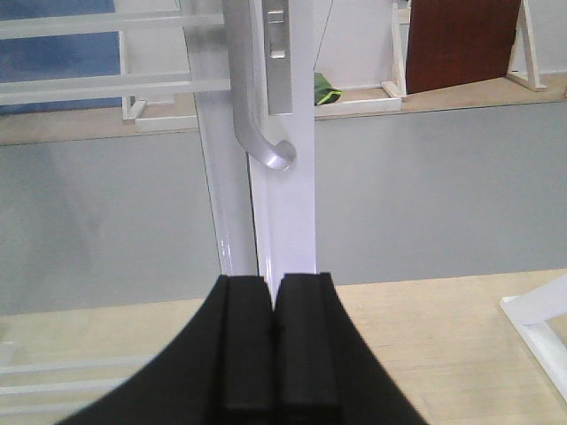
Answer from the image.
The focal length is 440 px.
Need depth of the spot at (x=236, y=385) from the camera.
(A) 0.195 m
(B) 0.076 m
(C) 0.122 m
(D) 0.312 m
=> B
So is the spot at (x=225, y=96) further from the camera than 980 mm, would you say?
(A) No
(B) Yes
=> A
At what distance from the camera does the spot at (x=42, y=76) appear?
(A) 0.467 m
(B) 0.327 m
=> A
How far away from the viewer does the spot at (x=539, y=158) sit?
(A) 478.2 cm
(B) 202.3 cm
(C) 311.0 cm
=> B
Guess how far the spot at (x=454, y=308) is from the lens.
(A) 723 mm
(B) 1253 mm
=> B
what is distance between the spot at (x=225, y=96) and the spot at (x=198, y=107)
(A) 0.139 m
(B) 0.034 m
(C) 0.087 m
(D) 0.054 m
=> B
